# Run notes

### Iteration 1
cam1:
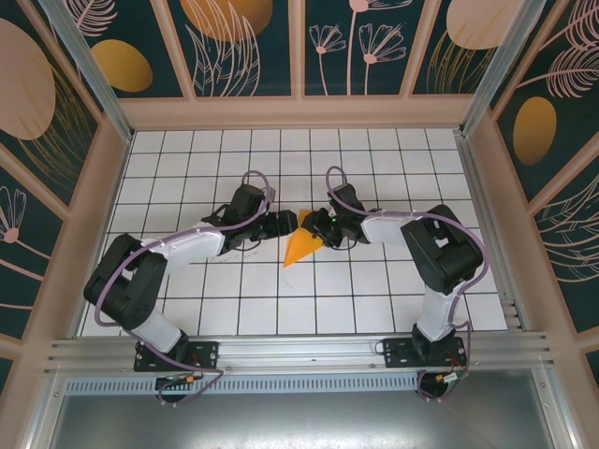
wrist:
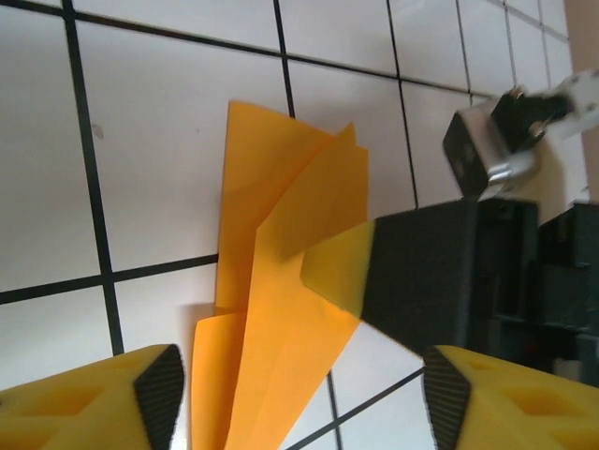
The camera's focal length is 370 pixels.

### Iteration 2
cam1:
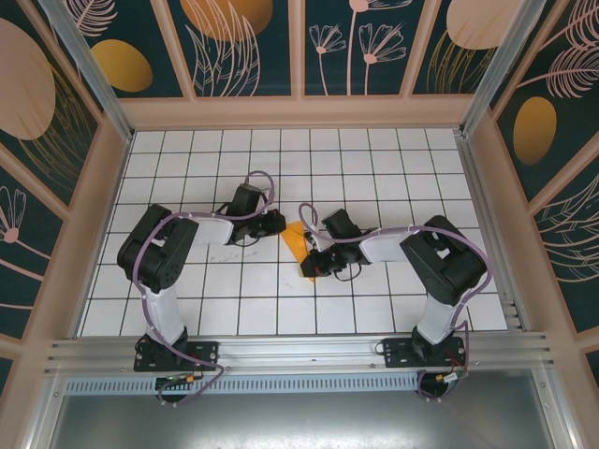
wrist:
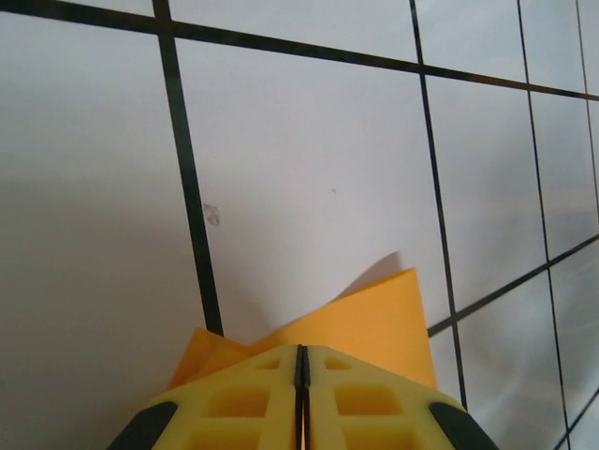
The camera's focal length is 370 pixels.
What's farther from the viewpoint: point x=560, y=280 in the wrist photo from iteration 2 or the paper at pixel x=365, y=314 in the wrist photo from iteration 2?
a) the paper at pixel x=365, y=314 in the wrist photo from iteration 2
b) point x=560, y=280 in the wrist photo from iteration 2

b)

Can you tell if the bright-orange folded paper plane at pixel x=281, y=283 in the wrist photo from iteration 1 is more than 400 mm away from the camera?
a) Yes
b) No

b)

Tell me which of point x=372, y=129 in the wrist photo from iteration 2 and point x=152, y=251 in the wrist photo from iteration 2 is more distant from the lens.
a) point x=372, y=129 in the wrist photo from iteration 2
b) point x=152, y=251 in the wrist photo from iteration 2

a)

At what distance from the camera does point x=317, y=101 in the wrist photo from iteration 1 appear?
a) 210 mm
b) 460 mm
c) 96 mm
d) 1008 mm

a)

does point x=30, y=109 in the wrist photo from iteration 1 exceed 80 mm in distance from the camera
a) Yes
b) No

a)

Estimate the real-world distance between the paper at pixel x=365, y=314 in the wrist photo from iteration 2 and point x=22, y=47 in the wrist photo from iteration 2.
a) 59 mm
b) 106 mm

b)

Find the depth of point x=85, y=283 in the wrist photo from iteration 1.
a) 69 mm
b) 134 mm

b)

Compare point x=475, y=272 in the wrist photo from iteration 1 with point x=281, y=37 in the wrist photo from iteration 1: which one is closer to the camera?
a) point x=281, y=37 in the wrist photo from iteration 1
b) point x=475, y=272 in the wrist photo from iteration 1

b)

